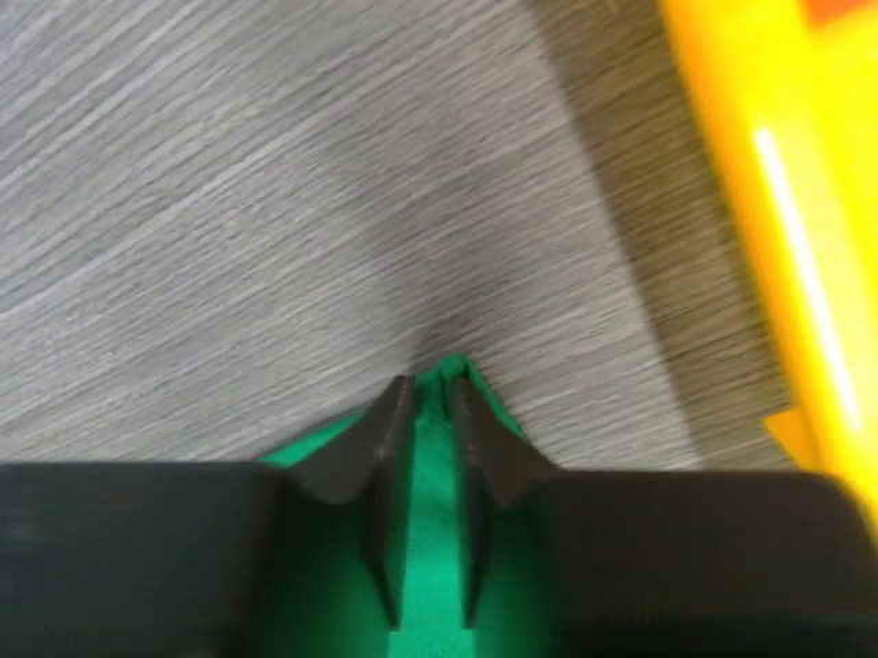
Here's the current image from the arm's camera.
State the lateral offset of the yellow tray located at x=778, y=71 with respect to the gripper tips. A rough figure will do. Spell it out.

right: four centimetres

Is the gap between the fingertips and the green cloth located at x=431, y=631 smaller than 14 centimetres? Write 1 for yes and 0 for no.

1

